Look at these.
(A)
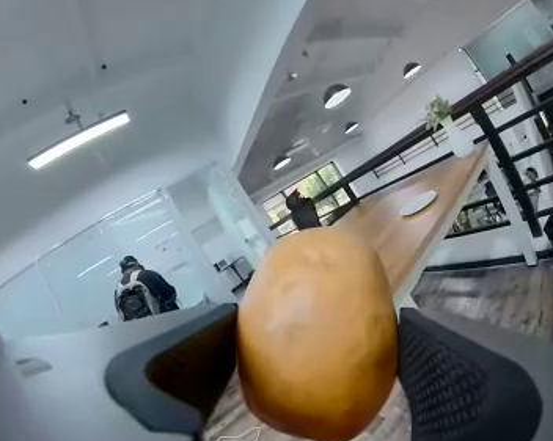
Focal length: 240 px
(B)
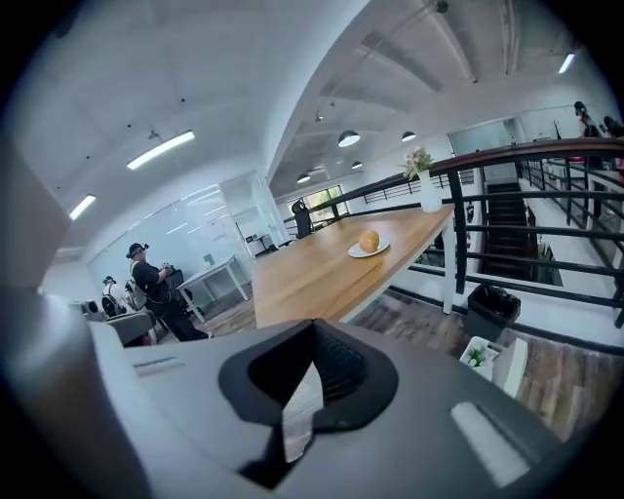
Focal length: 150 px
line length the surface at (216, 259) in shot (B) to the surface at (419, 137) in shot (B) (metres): 6.75
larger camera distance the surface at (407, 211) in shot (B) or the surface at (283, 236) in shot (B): surface at (283, 236) in shot (B)
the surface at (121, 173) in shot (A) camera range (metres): 3.38
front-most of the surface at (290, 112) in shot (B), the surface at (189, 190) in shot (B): surface at (290, 112) in shot (B)
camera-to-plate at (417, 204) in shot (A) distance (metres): 0.78
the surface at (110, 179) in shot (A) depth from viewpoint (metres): 3.31
